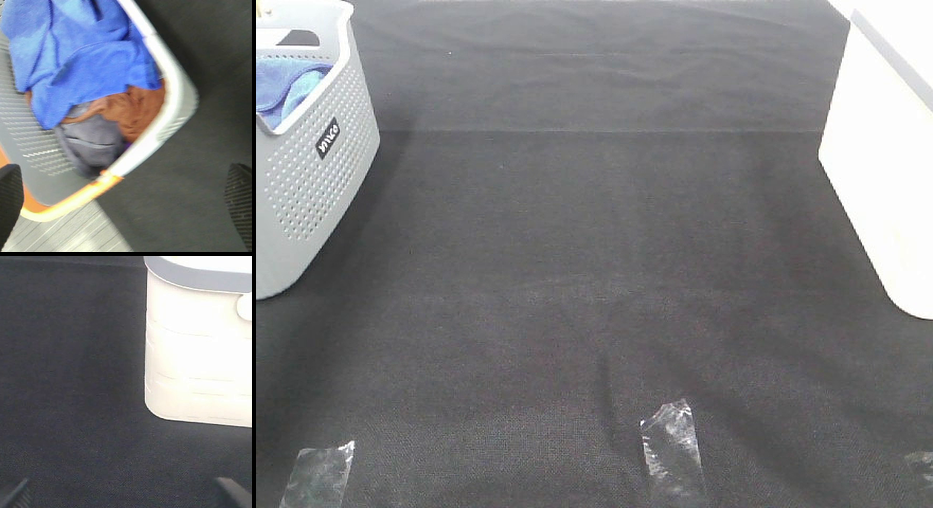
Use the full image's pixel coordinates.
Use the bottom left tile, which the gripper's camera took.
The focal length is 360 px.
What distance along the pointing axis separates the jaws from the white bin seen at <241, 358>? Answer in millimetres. About 235 mm along the axis.
